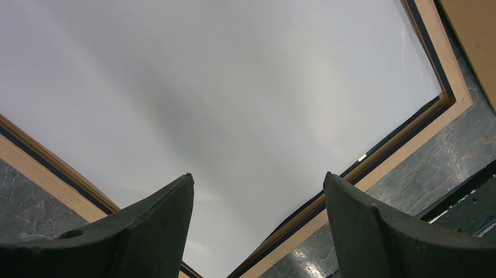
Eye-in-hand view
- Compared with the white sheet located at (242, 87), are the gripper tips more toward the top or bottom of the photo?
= bottom
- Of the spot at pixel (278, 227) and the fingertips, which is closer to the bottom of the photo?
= the spot at pixel (278, 227)
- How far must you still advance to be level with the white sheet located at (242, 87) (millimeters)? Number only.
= 108
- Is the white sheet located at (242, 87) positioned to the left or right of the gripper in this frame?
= left
